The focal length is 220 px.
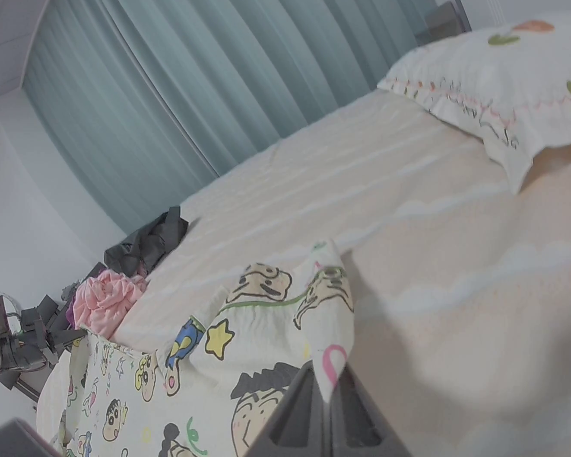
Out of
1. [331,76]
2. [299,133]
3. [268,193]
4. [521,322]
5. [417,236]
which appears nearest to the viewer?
[521,322]

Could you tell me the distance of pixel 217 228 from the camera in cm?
45.1

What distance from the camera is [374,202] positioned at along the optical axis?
0.196 meters

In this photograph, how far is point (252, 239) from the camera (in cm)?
30.0

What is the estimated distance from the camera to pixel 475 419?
1.83 inches

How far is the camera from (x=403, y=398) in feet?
0.232

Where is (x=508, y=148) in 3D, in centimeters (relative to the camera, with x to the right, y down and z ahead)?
(15.6, -6.2, 10.8)

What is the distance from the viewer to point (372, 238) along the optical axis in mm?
161

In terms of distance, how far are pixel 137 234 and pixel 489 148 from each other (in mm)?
699

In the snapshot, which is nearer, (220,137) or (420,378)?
(420,378)

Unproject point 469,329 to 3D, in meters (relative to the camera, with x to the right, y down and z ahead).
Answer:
(0.082, 0.045, 0.074)

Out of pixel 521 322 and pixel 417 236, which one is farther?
pixel 417 236

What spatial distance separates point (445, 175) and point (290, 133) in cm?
127.3

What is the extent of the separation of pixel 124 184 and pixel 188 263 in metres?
2.079

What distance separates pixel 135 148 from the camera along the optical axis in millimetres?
1629

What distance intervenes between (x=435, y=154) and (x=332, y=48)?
117.3cm

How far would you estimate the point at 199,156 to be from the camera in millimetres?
1544

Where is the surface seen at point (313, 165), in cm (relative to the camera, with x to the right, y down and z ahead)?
(4.9, -11.5, 40.2)

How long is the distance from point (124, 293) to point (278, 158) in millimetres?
539

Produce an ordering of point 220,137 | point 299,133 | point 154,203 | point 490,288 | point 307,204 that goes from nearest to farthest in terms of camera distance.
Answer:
point 490,288
point 307,204
point 299,133
point 220,137
point 154,203

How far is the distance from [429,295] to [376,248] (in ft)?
0.183

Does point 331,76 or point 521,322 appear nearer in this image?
point 521,322

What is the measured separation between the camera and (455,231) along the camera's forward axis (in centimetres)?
11.8
